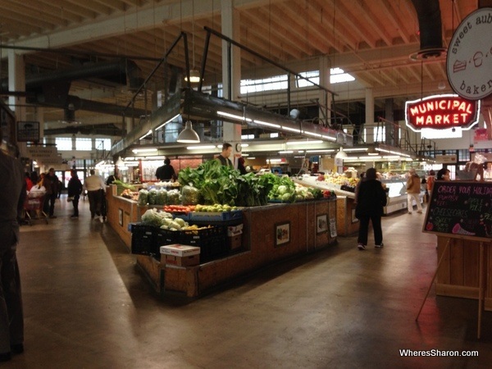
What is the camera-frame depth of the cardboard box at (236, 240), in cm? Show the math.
Edges: (235, 234), (235, 250)
True size parallel to the image plane ≈ 24.7 cm
Size in pixels = 250 - 234 = 16 px
Focal length ≈ 420 px
Depth = focal length · true size / size in pixels = 420 · 24.7 / 16 = 648.4 cm
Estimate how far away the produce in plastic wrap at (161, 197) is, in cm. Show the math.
Edges: (161, 188), (160, 205)
True size parallel to the image plane ≈ 30.1 cm
Size in pixels = √((161 - 160)² + (205 - 188)²) = 17 px
Depth = focal length · true size / size in pixels = 420 · 30.1 / 17 = 743.6 cm
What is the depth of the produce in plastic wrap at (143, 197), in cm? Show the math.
Edges: (143, 188), (142, 206)
True size parallel to the image plane ≈ 32.2 cm
Size in pixels = √((143 - 142)² + (206 - 188)²) = 18 px
Depth = focal length · true size / size in pixels = 420 · 32.2 / 18 = 751.3 cm
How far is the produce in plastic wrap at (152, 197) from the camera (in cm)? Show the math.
Edges: (153, 188), (151, 204)
True size parallel to the image plane ≈ 30.4 cm
Size in pixels = √((153 - 151)² + (204 - 188)²) = 16 px
Depth = focal length · true size / size in pixels = 420 · 30.4 / 16 = 798.0 cm
